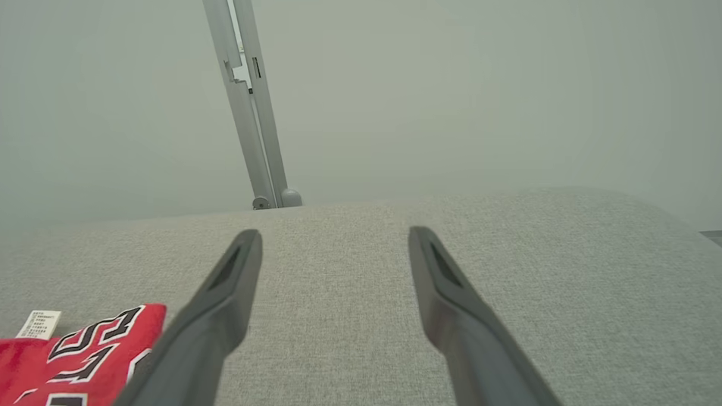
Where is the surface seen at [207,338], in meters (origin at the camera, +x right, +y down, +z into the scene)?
(-0.031, 0.027, 0.071)

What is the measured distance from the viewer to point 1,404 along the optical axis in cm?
19.4

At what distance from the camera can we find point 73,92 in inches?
25.23

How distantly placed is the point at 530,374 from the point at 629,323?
0.246 m

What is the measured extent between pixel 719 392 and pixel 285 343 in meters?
0.252

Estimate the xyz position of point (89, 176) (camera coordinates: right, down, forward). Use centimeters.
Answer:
(-57.0, -5.5, 72.3)

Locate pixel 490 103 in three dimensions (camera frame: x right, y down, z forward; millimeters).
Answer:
(227, -175, 685)

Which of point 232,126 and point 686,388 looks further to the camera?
point 232,126

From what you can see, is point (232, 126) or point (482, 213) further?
point (232, 126)

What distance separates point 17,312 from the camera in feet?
0.957

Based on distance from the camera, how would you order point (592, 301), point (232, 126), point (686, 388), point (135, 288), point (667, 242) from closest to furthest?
point (686, 388), point (592, 301), point (135, 288), point (667, 242), point (232, 126)

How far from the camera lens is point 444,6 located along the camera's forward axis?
1.999 feet

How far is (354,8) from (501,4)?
229 millimetres

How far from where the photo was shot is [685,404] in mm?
207

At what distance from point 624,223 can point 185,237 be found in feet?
1.448

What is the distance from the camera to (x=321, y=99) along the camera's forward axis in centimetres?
67.6

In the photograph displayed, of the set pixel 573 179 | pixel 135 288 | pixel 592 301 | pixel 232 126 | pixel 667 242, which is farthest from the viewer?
pixel 573 179

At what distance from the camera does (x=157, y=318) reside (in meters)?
0.230

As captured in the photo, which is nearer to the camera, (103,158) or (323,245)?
(323,245)

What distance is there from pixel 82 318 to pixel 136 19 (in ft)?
1.740

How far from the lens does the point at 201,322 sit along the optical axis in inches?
2.89

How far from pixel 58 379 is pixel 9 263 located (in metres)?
0.282

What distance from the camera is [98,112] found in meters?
0.660
